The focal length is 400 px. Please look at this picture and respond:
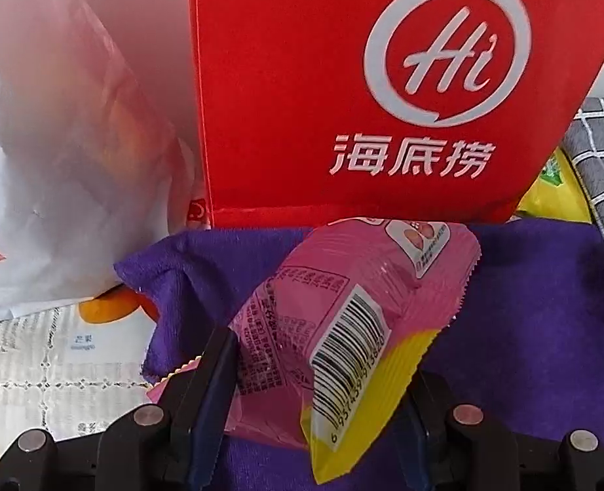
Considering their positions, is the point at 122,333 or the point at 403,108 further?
the point at 122,333

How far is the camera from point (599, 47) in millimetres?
157

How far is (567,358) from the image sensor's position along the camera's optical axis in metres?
0.234

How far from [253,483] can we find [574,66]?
27.8 centimetres

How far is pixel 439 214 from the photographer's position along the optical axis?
25.3cm

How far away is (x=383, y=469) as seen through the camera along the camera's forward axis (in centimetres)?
18.7

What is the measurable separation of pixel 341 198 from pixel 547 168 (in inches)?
7.66

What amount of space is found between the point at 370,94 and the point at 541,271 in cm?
20.3

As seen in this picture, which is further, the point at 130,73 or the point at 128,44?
the point at 128,44

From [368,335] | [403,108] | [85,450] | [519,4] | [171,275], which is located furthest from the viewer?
[171,275]

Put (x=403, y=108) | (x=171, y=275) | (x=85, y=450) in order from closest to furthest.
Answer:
(x=85, y=450) < (x=403, y=108) < (x=171, y=275)

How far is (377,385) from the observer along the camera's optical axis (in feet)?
0.283

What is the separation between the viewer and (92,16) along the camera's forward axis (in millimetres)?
164

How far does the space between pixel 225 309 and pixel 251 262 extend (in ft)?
0.103

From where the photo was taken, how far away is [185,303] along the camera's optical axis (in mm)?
206

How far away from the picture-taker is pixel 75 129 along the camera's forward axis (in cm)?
14.6

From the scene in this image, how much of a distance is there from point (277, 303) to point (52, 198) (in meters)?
0.117

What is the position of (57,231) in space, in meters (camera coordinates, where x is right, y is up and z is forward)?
(-0.114, 0.006, 0.163)

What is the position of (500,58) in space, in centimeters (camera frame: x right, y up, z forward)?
(9.4, 8.8, 15.9)

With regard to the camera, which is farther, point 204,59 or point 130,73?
point 130,73

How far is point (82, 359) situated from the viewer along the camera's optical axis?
8.10 inches

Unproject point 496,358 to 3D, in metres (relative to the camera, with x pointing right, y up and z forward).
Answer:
(0.125, -0.074, 0.232)

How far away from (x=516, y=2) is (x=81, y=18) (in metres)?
0.202
